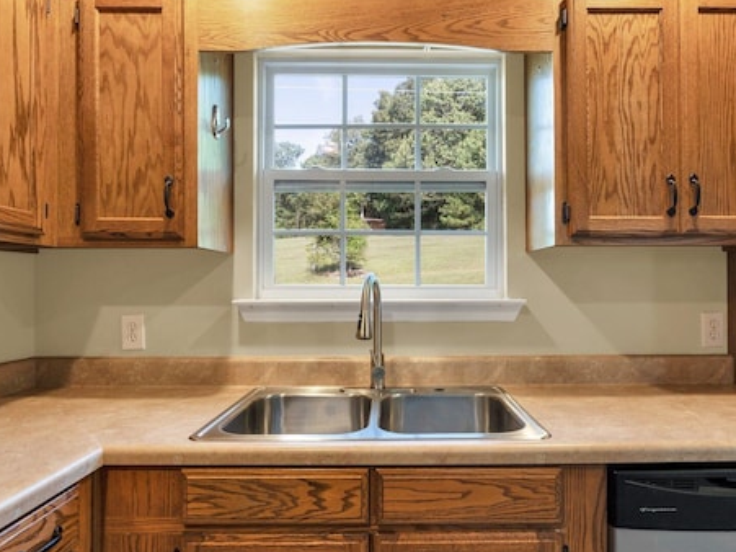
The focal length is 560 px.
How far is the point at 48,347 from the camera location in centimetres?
198

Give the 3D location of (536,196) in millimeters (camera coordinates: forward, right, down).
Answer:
(1840, 566, -265)

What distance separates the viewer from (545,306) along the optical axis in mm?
1928

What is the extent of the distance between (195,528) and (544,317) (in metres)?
1.28

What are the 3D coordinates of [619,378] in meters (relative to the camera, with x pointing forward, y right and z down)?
(1.89, 0.88, 0.35)

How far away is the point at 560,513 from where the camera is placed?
1229 millimetres

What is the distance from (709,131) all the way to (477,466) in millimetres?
1171

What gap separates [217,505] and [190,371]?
767mm

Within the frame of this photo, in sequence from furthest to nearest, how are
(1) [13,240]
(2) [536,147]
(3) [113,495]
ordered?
(2) [536,147], (1) [13,240], (3) [113,495]

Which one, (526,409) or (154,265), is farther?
(154,265)

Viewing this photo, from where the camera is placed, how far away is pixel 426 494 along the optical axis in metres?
1.24

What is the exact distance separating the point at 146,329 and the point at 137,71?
0.85 m

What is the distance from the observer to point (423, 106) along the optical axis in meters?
2.08

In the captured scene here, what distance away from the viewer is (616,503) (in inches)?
47.6

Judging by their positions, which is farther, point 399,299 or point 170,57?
point 399,299

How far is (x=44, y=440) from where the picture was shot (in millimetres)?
1302

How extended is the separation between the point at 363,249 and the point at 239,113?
65cm

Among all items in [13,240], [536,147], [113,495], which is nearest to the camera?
[113,495]

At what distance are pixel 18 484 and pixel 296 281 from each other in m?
1.16

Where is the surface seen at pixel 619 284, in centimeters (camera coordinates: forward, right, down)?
(192, 89, 3)

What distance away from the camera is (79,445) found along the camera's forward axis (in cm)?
126

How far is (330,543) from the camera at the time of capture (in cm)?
124

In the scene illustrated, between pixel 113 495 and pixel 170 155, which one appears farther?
pixel 170 155
